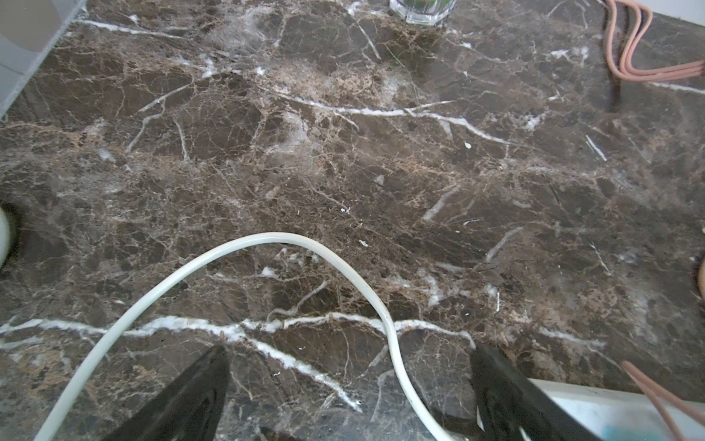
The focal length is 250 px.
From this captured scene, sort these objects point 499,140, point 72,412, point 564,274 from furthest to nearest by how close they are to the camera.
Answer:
1. point 499,140
2. point 564,274
3. point 72,412

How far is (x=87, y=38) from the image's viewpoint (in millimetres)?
212

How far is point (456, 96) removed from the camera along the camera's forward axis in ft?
0.730

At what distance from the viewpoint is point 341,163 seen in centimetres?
19.6

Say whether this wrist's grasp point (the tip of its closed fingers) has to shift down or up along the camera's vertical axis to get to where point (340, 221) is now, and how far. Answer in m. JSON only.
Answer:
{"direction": "up", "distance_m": 0.049}

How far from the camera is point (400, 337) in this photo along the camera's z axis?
0.165 metres

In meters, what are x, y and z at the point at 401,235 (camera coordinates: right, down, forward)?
(0.039, 0.011, 0.184)

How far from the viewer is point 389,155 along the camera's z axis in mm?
202

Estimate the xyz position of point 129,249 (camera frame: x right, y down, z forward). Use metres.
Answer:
(-0.150, 0.019, 0.167)

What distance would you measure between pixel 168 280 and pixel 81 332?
2.15 inches

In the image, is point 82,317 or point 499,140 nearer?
point 82,317

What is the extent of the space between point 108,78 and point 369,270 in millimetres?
258

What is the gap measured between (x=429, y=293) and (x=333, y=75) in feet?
0.619

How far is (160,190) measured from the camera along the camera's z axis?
18.0cm

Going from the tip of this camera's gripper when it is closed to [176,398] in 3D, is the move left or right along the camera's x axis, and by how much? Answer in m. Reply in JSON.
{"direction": "left", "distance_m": 0.048}

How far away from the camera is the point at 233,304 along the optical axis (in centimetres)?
16.3

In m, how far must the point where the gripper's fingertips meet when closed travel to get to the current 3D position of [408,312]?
0.085

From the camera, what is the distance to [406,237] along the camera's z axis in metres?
0.184

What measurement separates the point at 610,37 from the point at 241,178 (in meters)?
0.385

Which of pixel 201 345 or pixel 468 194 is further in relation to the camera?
pixel 468 194

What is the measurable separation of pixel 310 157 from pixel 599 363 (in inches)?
9.77

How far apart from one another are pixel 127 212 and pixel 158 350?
9.1cm

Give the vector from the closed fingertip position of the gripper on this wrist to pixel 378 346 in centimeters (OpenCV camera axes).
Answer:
(1.9, 2.7, 6.7)

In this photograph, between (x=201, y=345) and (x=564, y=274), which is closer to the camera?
(x=201, y=345)

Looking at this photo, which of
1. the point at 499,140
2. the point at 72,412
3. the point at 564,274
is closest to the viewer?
the point at 72,412

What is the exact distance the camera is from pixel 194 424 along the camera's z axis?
3.12 inches

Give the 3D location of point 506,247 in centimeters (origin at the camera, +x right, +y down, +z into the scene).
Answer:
(11.9, 1.9, 18.7)
